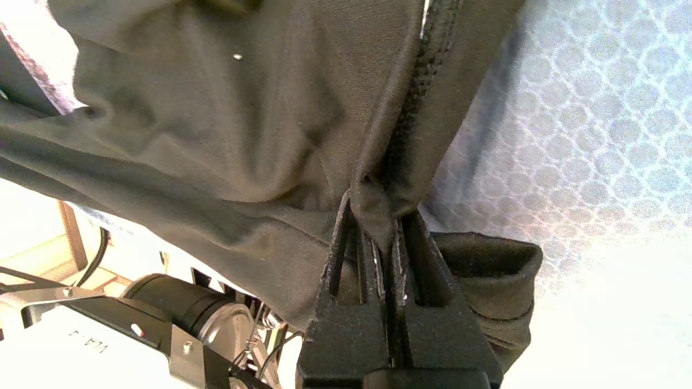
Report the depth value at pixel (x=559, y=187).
about 106 mm
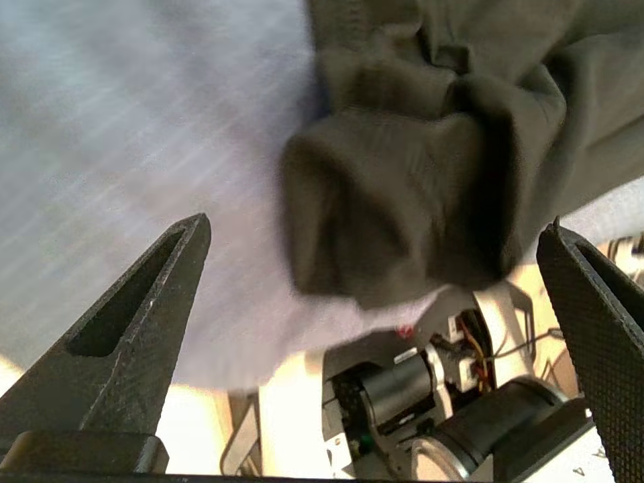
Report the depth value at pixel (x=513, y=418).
about 462 mm
